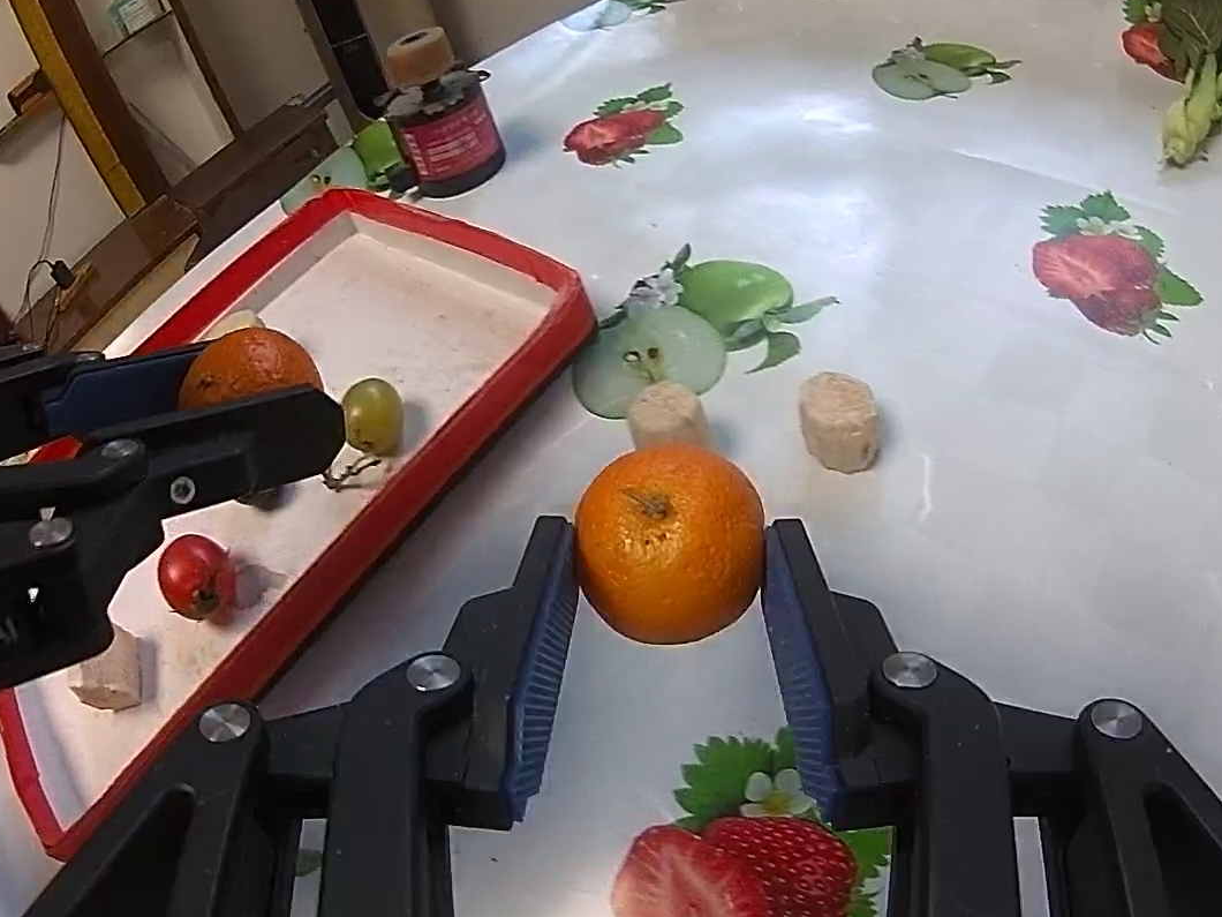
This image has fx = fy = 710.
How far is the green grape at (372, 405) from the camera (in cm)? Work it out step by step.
True span ≈ 2.8 cm
Edges: (372, 378), (372, 455)
Apparent span = 455 − 378 = 77 px
Depth = focal length × true span ÷ apparent span = 710 × 2.8 ÷ 77 = 25.8 cm
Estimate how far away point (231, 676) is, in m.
0.172
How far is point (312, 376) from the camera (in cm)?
14.5
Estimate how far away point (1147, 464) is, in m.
0.188
